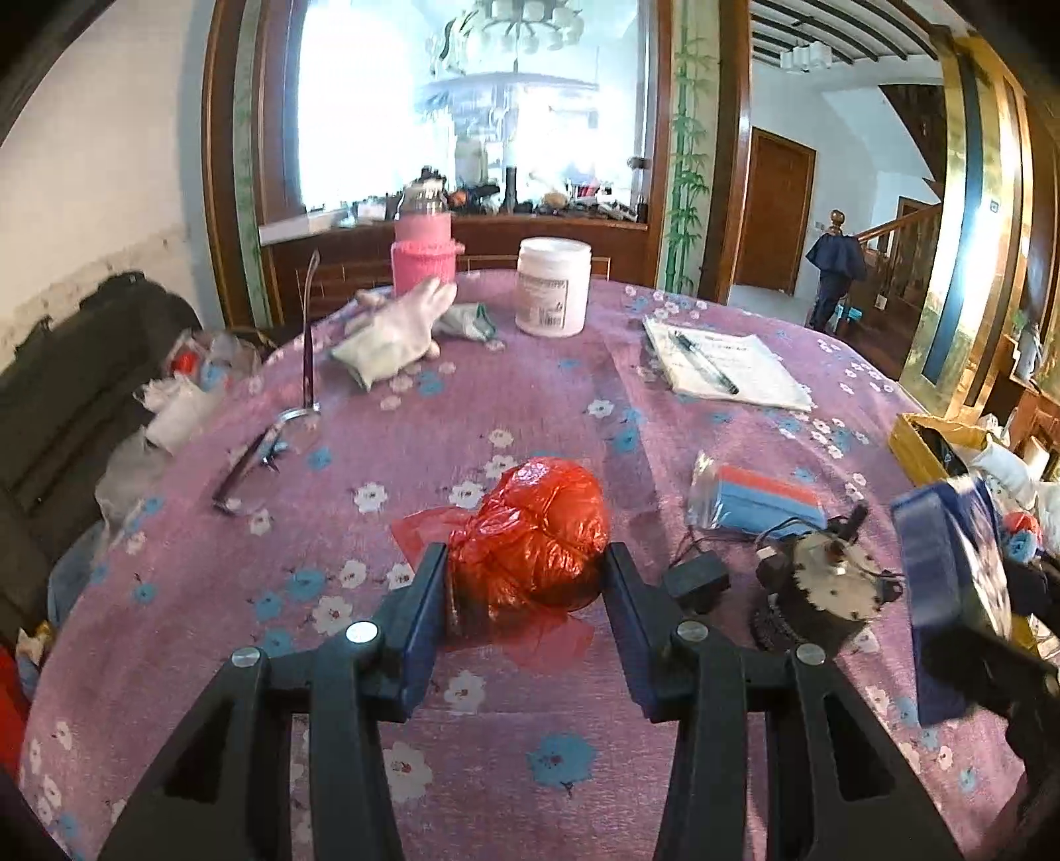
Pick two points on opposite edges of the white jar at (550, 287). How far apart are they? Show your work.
Actual size ≈ 8.3 cm
Edge pixels: (516, 284), (588, 291)
Size in pixels = √((588 − 516)² + (291 − 284)²) = 72 px
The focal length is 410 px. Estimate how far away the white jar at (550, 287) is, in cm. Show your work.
Depth = focal length × actual size / size in pixels = 410 × 8.3 / 72 = 47.3 cm
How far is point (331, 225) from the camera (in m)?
0.995
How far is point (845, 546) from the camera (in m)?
0.142
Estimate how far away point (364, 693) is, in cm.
6.1
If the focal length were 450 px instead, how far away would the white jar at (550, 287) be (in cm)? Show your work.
Depth = focal length × actual size / size in pixels = 450 × 8.3 / 72 = 51.9 cm
